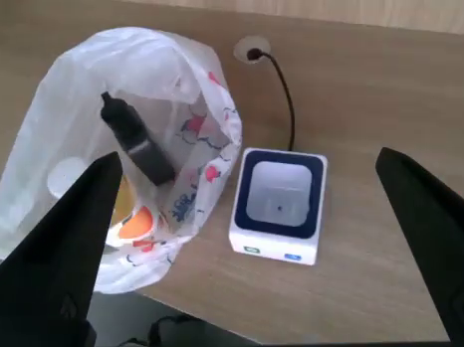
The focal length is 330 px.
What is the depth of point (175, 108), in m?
0.48
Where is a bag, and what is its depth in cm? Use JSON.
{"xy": [153, 68], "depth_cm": 43.2}
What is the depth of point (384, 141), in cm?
41.0
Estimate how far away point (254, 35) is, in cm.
53.1
